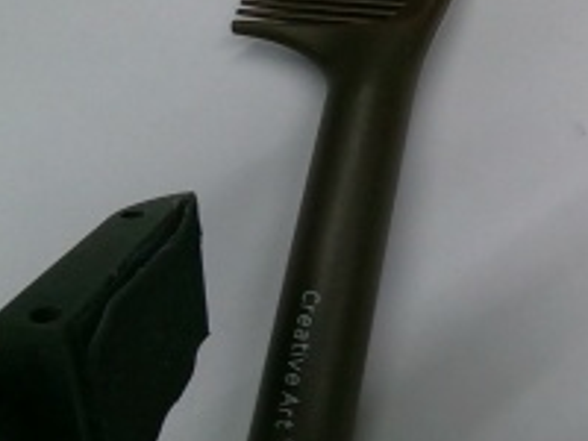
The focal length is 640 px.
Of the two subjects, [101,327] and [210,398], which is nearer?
[101,327]

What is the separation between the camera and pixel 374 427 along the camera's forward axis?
0.417 ft

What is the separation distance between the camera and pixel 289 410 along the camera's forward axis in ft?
0.386

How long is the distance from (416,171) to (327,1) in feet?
0.150

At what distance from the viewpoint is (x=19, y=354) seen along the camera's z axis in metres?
0.071

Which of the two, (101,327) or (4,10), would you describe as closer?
(101,327)

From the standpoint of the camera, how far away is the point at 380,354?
131 millimetres

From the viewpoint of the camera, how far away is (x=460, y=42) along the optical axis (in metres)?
0.148

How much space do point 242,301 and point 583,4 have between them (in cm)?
10.6

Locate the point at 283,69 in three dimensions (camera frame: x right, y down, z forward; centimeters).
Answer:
(-0.2, -3.6, 15.4)

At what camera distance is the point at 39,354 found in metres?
0.071

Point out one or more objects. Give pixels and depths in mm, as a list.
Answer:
- comb [348, 242]: 126 mm

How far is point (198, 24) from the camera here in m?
0.162

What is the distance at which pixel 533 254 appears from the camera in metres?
0.131

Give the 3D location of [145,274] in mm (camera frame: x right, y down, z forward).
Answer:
(-18, 7, 85)

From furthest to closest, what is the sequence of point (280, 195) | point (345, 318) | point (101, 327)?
point (280, 195) → point (345, 318) → point (101, 327)

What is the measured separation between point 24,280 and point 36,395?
3.32 inches

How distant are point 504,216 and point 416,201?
0.064ft
